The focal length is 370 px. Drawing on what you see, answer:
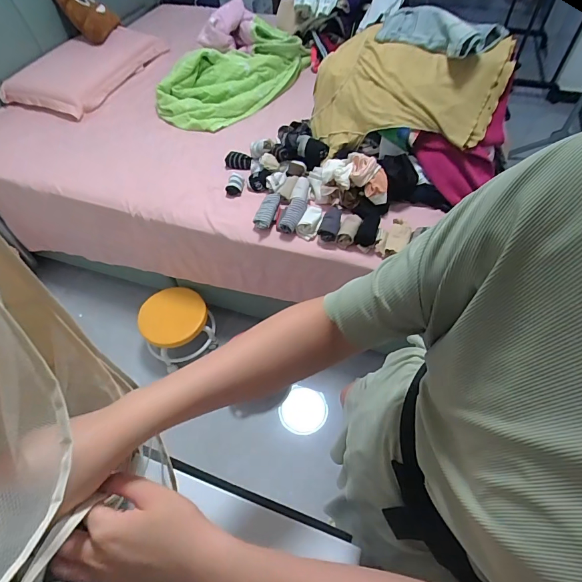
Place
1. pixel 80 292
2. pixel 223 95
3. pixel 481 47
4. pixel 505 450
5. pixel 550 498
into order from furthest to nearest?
pixel 80 292 → pixel 223 95 → pixel 481 47 → pixel 505 450 → pixel 550 498

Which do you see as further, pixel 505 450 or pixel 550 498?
pixel 505 450

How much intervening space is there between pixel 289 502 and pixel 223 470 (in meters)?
0.229

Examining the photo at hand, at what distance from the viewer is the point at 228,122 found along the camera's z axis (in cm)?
153.1

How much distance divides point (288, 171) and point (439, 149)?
0.482m

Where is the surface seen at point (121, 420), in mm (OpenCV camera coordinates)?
(-130, 100, 288)

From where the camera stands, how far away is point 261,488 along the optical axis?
1.199 metres

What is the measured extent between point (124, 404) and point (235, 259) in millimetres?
983

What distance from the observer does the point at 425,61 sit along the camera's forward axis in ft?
3.777

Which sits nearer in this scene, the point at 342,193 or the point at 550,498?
the point at 550,498

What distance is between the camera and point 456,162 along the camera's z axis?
3.748ft

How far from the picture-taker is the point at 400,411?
0.459 meters

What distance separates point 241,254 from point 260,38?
0.988m

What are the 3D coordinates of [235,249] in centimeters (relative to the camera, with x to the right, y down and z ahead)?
(-18.4, -13.7, 123.2)

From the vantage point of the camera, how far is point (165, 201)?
1310 mm

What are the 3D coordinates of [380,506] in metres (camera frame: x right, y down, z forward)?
(0.103, 0.250, 0.433)

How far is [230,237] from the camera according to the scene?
1.204 m

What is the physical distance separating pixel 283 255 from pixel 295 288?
0.451 feet

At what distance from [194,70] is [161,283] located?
2.933 feet

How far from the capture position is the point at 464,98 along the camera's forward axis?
3.622ft

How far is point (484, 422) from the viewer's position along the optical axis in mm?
271

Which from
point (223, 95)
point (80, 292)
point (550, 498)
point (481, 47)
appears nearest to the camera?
point (550, 498)

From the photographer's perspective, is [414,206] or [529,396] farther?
[414,206]
